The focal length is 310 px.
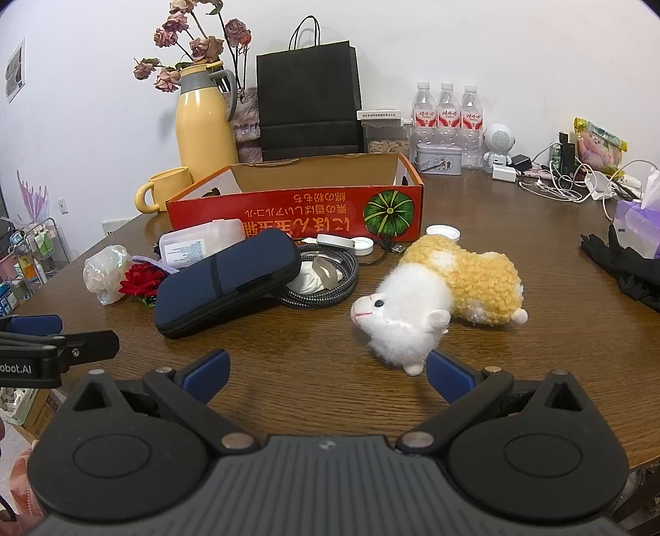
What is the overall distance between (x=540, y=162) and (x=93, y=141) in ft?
5.503

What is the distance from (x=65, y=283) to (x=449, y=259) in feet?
1.734

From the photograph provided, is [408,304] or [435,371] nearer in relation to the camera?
[435,371]

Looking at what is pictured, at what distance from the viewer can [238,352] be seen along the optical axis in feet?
0.748

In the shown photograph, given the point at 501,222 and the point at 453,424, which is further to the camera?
the point at 501,222

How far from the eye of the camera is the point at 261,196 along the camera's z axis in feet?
1.137

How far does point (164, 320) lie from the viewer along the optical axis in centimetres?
23.5

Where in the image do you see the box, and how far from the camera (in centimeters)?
[297, 215], 35.5 centimeters

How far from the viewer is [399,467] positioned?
0.048 m

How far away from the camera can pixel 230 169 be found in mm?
552

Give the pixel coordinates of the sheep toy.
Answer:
[437, 300]

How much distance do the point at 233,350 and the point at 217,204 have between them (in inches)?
8.01

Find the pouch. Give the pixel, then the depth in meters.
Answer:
[227, 283], 0.242 meters

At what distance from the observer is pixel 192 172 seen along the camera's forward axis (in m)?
0.630

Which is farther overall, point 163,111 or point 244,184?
point 163,111

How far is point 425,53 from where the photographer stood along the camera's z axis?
61.6 centimetres

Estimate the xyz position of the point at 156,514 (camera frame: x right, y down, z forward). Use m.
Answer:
(-0.028, 0.038, 0.032)

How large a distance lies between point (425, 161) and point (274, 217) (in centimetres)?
45.1

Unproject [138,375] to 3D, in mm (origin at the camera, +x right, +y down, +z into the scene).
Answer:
(-155, 81, 206)

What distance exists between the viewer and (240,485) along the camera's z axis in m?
0.042
